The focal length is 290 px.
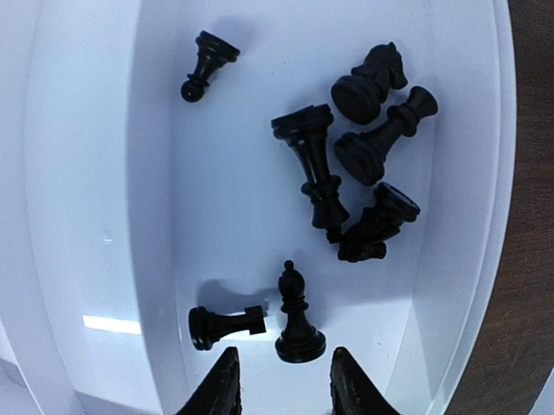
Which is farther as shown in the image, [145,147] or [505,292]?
[505,292]

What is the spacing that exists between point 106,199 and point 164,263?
37mm

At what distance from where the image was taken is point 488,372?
127mm

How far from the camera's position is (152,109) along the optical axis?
81 millimetres

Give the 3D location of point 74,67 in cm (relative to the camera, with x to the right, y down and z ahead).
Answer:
(-8.7, -5.8, 9.3)

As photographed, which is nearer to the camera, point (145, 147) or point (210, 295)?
point (145, 147)

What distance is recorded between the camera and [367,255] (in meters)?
0.101

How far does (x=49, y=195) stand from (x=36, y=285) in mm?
49

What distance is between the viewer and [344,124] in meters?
0.098

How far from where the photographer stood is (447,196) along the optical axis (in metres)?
0.091

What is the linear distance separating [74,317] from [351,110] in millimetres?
155

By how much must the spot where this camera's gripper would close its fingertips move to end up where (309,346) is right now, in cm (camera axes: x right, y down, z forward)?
(0.9, -0.1, 1.0)

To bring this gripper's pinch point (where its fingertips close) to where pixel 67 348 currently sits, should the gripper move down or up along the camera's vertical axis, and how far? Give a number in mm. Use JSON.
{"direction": "down", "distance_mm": 24}

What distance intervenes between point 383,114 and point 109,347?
16.0 cm

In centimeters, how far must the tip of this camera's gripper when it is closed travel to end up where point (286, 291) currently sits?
2.6

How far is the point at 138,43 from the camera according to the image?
0.066 m

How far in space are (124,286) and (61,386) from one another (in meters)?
0.092

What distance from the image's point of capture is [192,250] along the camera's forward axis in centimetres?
10.7

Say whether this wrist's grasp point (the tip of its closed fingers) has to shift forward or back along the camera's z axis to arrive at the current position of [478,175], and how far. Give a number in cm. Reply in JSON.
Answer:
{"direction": "back", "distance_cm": 1.9}

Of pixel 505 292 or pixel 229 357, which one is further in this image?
pixel 505 292

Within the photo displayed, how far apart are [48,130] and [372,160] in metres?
0.131

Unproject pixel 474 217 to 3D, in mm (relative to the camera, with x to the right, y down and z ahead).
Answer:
(58, 4, 75)

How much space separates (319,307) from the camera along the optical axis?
11.2cm

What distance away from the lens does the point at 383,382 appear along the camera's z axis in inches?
4.72

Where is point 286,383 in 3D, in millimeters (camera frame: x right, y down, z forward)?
(3, 83, 119)
